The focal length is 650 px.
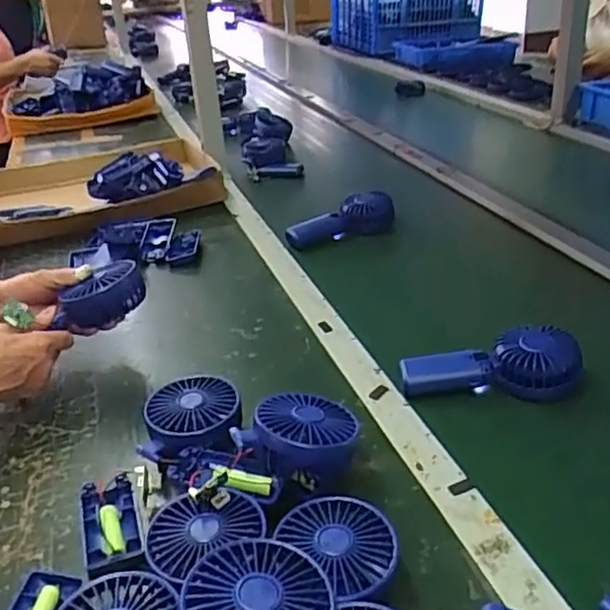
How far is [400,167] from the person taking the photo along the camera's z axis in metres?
1.29

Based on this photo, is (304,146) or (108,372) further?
(304,146)

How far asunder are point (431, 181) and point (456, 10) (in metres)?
1.38

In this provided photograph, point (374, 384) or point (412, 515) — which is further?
point (374, 384)

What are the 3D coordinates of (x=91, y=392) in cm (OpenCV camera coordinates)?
(-23.0, 9.4, 69.9)

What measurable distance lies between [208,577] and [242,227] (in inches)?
29.66

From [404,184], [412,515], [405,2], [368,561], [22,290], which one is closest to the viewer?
[368,561]

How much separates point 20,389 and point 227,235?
1.579ft

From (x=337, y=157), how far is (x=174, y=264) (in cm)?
64.6

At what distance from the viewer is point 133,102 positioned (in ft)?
5.52

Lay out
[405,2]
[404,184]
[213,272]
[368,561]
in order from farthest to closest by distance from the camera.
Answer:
[405,2]
[404,184]
[213,272]
[368,561]

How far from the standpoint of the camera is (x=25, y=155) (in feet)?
5.12

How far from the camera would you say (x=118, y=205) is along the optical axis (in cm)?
107.5

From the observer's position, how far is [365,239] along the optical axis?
3.401ft

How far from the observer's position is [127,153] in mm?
1305

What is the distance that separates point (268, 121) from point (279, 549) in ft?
4.07

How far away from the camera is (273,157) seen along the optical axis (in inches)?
54.03

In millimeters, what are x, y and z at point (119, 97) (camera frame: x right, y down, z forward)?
(-480, -538, 1680)

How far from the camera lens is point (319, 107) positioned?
1.77 meters

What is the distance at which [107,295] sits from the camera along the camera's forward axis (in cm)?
67.5

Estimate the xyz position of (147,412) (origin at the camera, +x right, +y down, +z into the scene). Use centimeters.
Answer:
(-14.5, 9.9, 59.4)

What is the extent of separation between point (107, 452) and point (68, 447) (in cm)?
4.2

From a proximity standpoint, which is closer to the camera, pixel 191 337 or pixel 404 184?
pixel 191 337
